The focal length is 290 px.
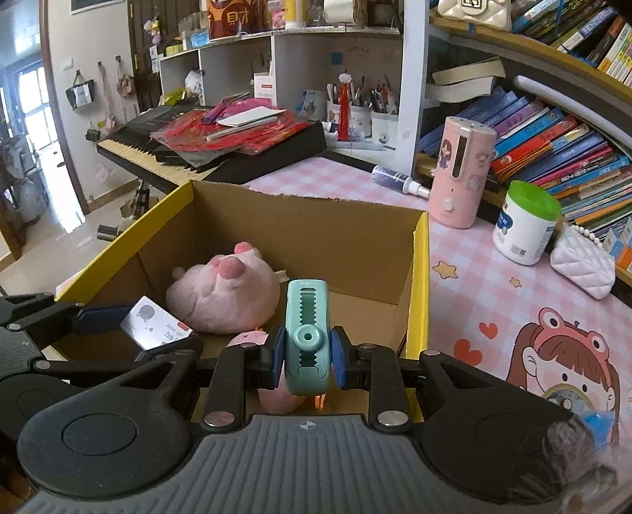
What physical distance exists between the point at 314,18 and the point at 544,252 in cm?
73.9

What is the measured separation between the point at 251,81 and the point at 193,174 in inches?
25.47

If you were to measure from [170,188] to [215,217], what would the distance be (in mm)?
345

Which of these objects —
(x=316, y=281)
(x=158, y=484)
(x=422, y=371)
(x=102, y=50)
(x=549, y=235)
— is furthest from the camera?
(x=102, y=50)

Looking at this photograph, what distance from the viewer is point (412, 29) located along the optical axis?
0.353 metres

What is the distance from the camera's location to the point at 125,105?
6.076 feet

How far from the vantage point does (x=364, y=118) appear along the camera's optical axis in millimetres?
706

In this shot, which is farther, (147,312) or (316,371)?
(147,312)

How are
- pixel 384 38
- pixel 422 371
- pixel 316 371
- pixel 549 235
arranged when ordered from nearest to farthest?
pixel 422 371 → pixel 316 371 → pixel 549 235 → pixel 384 38

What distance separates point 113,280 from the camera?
20.9 cm

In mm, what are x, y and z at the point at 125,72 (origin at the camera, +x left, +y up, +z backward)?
(1475, 1553, -1692)

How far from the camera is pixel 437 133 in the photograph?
0.508 metres

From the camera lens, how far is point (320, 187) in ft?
1.734

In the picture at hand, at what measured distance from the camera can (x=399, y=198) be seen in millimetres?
496

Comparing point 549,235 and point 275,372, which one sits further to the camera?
point 549,235

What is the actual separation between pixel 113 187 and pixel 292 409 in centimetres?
264.2

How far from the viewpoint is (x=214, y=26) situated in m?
0.643

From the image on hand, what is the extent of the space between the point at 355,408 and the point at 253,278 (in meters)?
0.138

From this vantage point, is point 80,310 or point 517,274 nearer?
point 80,310

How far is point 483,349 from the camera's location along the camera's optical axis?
0.857ft

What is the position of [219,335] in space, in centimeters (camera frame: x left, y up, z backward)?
(8.3, -7.0, -27.2)

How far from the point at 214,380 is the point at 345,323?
0.233 meters

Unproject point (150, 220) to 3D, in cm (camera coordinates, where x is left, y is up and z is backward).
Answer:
(14.3, 3.9, -24.4)
